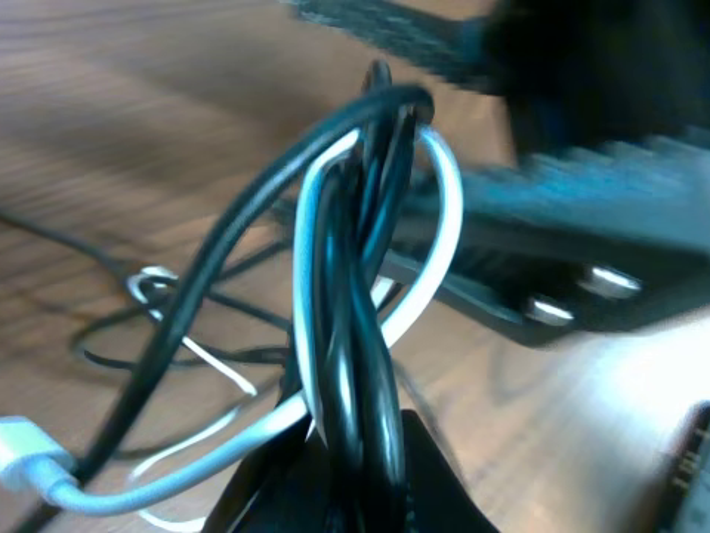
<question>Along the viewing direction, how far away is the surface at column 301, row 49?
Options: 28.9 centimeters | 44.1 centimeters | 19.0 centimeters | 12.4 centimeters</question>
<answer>44.1 centimeters</answer>
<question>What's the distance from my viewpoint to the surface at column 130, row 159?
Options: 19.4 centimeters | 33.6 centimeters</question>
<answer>33.6 centimeters</answer>
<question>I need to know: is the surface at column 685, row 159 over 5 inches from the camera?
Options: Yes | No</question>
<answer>No</answer>
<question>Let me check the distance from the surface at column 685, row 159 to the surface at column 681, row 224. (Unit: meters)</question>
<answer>0.013 meters.</answer>
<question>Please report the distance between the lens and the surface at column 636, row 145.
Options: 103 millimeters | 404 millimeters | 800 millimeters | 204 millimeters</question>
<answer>103 millimeters</answer>
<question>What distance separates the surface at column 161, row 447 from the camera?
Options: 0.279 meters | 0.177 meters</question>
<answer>0.279 meters</answer>
